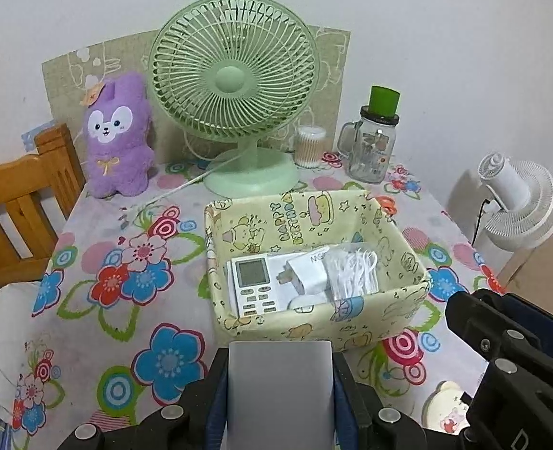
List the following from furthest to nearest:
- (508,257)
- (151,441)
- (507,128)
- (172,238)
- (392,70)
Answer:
1. (508,257)
2. (507,128)
3. (392,70)
4. (172,238)
5. (151,441)

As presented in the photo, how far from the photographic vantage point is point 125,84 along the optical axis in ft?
1.450

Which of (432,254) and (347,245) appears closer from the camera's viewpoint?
(347,245)

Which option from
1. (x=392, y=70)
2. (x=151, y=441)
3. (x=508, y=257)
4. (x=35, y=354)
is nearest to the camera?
(x=151, y=441)

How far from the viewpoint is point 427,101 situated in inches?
24.23

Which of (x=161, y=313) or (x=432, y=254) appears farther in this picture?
(x=432, y=254)

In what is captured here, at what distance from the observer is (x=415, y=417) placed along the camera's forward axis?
228mm

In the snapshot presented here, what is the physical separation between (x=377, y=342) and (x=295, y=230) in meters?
0.163

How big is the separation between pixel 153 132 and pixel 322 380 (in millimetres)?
584

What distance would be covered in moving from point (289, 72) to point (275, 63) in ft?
0.072

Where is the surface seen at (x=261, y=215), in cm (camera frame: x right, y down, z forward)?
(-1.7, -1.1, 33.3)

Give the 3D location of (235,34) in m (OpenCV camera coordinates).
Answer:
(-0.046, -0.221, 0.283)

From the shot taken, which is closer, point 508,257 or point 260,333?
point 260,333

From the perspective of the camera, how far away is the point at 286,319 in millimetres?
208

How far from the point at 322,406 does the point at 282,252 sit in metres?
0.286

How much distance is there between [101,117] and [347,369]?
535mm

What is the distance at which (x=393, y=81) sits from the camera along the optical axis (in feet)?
1.882

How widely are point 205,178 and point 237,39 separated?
0.285 m

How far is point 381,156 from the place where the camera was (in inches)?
20.33

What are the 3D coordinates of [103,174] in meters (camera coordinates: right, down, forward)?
(-0.305, -0.103, 0.459)

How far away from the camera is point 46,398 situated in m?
0.211

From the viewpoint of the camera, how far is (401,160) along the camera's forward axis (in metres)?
0.722

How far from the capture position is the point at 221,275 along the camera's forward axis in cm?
26.3
